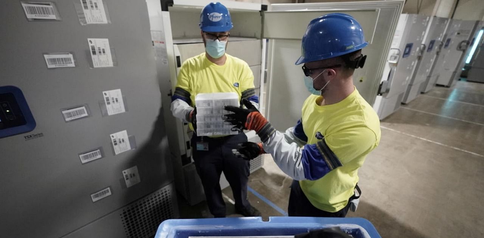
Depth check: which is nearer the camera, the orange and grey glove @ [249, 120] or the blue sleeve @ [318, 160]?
blue sleeve
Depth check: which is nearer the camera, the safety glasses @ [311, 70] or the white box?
safety glasses
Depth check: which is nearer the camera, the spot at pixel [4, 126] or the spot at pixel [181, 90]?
spot at pixel [4, 126]
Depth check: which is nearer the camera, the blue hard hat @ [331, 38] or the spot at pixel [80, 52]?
blue hard hat @ [331, 38]
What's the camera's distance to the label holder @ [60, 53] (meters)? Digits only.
1.038
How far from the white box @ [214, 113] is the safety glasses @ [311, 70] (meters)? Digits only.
0.496
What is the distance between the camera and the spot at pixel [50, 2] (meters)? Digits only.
0.976
